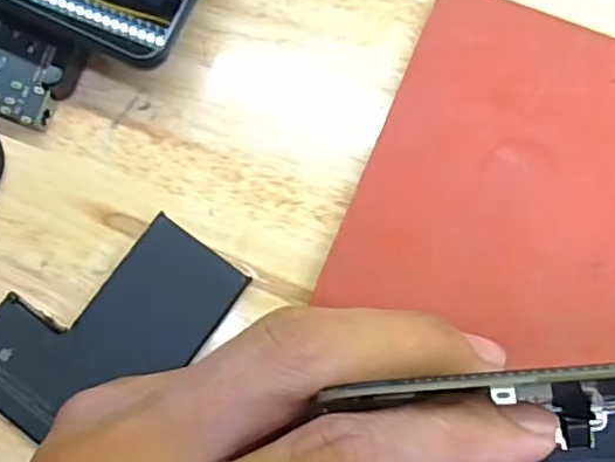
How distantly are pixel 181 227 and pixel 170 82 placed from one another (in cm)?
4.7

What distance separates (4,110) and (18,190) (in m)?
0.024

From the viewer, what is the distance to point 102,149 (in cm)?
20.6

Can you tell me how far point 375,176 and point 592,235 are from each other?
6.4 cm

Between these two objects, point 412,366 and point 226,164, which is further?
point 226,164

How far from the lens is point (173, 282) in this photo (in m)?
0.195

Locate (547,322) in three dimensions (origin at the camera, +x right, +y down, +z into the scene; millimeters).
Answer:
(68, 26, 193)

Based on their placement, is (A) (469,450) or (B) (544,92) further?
(B) (544,92)

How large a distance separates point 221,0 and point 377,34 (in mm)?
51

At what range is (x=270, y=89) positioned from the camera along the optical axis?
0.693 ft

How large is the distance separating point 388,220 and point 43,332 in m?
0.107

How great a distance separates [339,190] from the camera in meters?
0.206

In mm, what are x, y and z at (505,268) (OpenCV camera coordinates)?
(56, 11, 195)

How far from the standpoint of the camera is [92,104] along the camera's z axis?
209 mm

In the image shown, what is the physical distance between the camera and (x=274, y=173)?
0.677 ft

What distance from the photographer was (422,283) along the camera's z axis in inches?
7.58

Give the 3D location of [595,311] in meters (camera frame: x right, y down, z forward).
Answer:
(0.081, 0.023, 0.193)

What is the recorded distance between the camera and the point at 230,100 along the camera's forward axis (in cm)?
21.0

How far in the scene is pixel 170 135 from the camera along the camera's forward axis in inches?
8.18

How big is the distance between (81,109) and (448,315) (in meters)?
0.130

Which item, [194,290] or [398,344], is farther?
[194,290]
